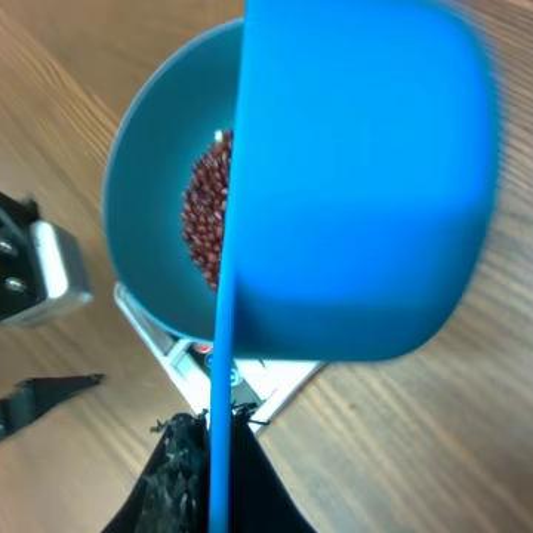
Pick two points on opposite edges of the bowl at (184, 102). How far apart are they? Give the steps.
Physical size ≈ 14.6 cm
Opposite edges: (153, 316), (179, 50)
Size in pixels = sqrt((179 - 153)^2 + (316 - 50)^2) = 267 px
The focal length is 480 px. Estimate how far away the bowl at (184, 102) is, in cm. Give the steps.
Depth = focal length * physical size / size in pixels = 480 * 14.6 / 267 = 26.2 cm
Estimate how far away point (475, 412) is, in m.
0.26
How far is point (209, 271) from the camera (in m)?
0.29
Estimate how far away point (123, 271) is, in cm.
26.3
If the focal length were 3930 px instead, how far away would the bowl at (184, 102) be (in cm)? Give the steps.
Depth = focal length * physical size / size in pixels = 3930 * 14.6 / 267 = 214.9 cm
